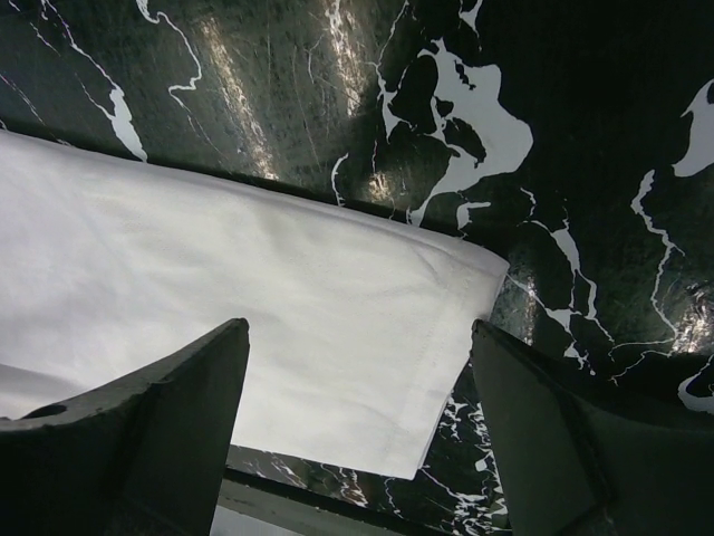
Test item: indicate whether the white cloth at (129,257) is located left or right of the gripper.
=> left
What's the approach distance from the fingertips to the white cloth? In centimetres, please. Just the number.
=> 6.5
